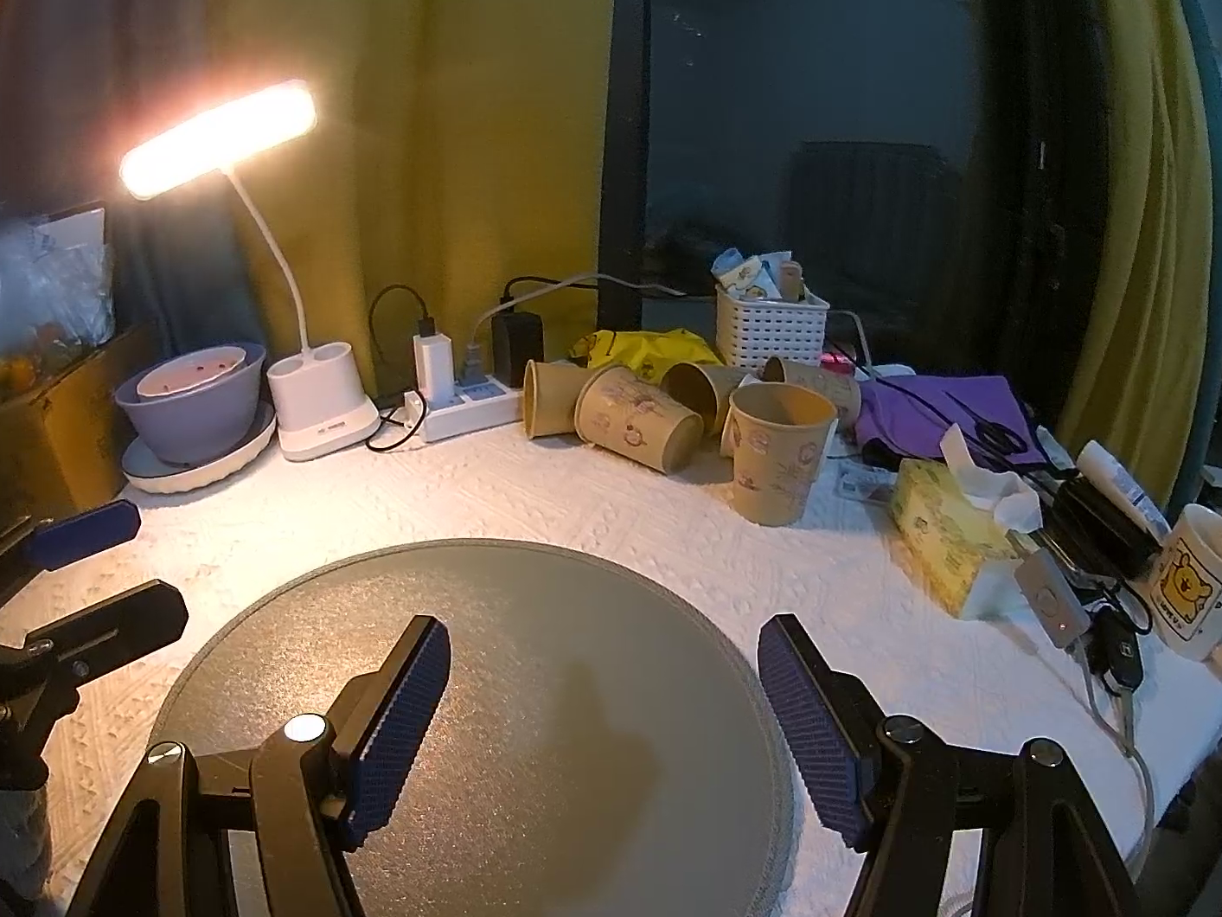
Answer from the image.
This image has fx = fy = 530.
Q1. Would the brown paper cup at (622, 415) go between two walls 10 centimetres apart?
[A] Yes
[B] No
A1. [A] Yes

Q2. What does the brown paper cup at (622, 415) measure lengthwise?
[A] 10.1 centimetres
[B] 14.3 centimetres
A2. [A] 10.1 centimetres

Q3. Which of these is closer to the viewer: the white woven basket at (751, 333) or the brown paper cup at (622, 415)?
[A] the brown paper cup
[B] the white woven basket
A3. [A] the brown paper cup

